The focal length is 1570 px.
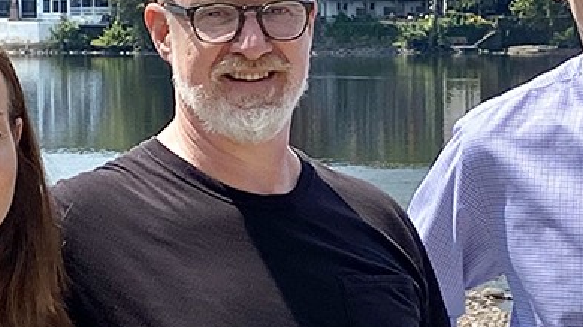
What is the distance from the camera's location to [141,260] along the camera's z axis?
9.46 ft

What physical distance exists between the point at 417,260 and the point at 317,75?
56531 mm

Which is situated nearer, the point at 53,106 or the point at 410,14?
the point at 53,106

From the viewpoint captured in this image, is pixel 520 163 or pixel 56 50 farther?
pixel 56 50

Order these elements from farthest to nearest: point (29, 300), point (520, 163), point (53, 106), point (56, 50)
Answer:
point (56, 50) → point (53, 106) → point (520, 163) → point (29, 300)

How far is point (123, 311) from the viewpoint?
9.41 ft

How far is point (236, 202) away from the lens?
294 cm

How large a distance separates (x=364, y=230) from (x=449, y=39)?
6916 cm

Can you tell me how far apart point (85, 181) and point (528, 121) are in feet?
3.03

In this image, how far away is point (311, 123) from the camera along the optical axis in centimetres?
4011

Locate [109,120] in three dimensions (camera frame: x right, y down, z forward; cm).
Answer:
(-476, -114, 4126)

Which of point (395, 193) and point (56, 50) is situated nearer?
point (395, 193)

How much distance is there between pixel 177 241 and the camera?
2.90 m

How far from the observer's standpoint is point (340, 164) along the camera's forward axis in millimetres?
30519

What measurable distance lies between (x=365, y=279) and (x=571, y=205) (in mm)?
466

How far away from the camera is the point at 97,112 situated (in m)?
43.5

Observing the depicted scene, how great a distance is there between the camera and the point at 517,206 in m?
3.23

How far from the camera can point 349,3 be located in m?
78.0

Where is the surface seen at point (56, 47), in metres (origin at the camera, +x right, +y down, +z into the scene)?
(-11.47, -5.68, 76.70)

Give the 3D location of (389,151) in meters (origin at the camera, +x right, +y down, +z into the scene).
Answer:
(2.07, -0.25, 33.20)

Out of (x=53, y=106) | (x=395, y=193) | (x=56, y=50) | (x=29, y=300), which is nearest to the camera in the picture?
(x=29, y=300)

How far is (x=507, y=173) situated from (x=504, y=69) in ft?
191

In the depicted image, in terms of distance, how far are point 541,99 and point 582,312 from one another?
451 millimetres
